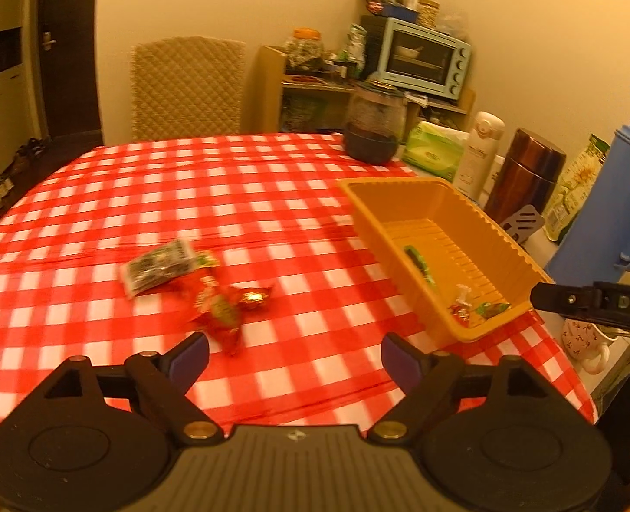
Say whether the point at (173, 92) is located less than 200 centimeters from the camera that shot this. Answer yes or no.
yes

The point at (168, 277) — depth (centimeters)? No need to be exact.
That's 32 centimeters.

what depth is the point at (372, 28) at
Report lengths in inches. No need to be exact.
43 inches from the camera.

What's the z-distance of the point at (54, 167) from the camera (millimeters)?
The point at (54, 167) sits about 1869 millimeters away.

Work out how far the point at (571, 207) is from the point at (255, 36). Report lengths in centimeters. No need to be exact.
roughly 131 centimeters

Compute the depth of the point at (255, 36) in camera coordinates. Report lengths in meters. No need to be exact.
Maybe 1.14 meters.

